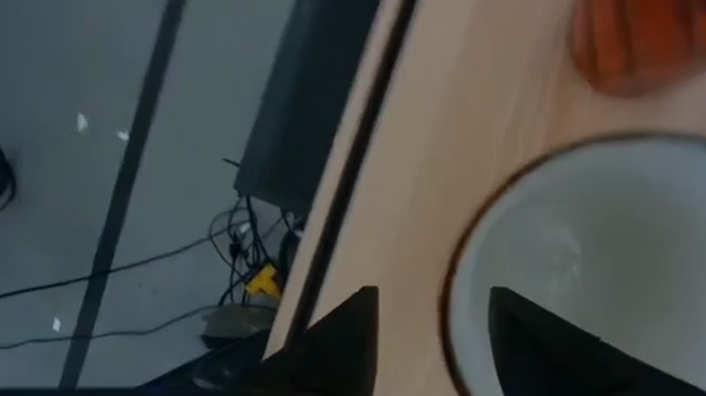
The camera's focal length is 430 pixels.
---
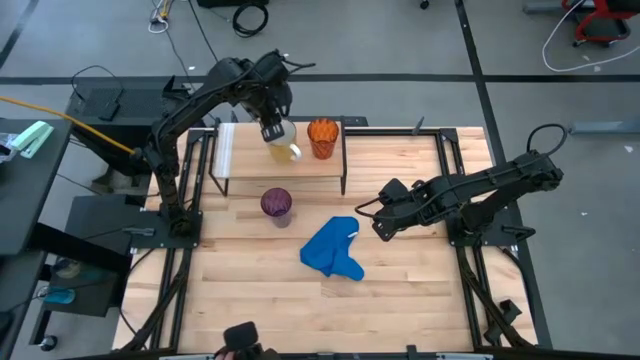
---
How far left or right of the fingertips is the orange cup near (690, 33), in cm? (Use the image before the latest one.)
right: 7.1
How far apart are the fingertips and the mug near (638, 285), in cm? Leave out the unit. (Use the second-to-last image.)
13.9
